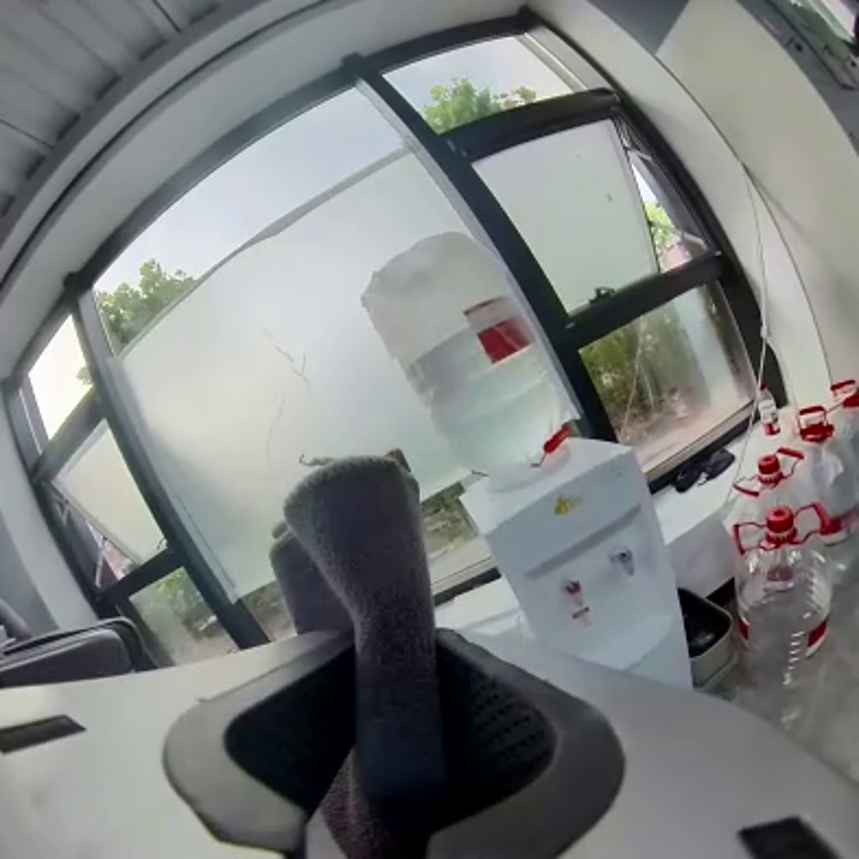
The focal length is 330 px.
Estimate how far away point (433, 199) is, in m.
1.049
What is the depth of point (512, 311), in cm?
53.7
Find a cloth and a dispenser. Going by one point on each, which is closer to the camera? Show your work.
Cloth: at (377, 641), depth: about 9.0 cm
Dispenser: at (580, 554), depth: about 54.9 cm
Depths: 9.0 < 54.9
Answer: cloth
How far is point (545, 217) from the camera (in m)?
1.012
